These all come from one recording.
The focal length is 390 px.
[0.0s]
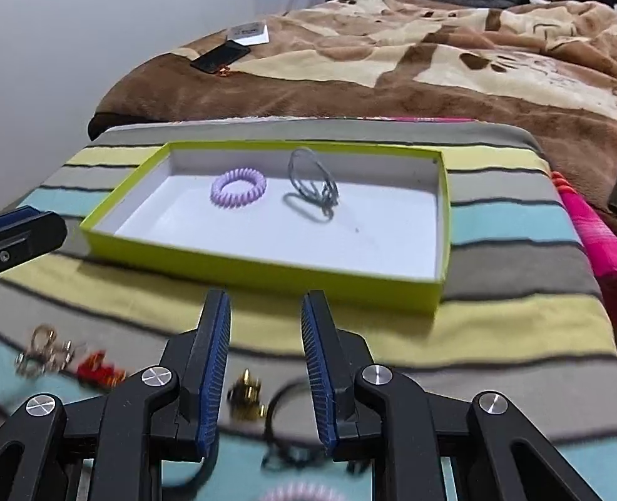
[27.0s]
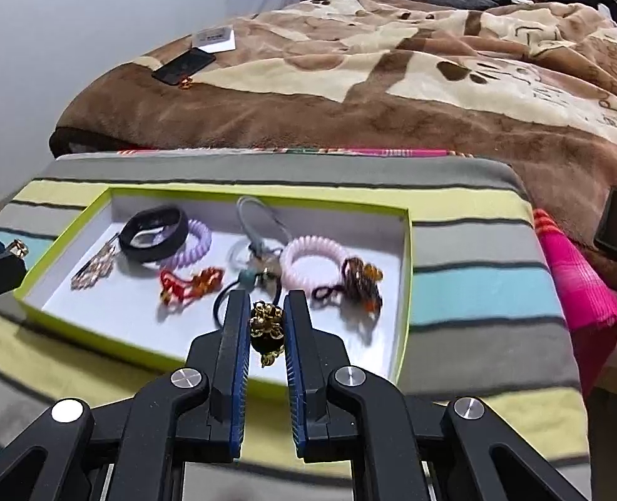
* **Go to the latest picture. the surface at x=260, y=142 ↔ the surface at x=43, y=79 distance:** 123.6 cm.
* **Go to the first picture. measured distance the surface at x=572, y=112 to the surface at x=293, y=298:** 61.8 cm.
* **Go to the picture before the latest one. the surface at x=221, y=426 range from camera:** 18.8 cm.
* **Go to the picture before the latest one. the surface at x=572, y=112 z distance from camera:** 53.1 cm.
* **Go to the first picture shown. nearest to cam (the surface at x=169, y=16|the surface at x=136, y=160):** The surface at x=136, y=160.
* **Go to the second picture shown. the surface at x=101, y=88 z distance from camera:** 74.1 cm.
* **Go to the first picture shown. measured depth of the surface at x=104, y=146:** 47.2 cm.
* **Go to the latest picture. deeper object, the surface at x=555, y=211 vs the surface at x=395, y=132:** The surface at x=395, y=132.
